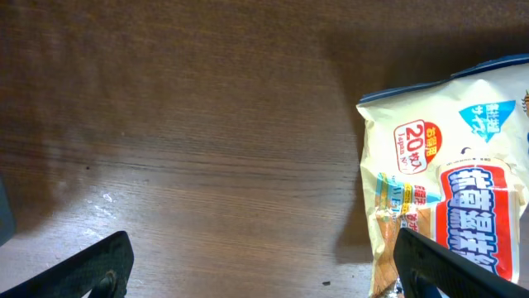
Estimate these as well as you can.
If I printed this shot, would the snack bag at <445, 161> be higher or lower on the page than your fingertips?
higher
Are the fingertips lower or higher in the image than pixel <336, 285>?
higher
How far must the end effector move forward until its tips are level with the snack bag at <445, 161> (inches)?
3.8
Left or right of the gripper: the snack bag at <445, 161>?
right
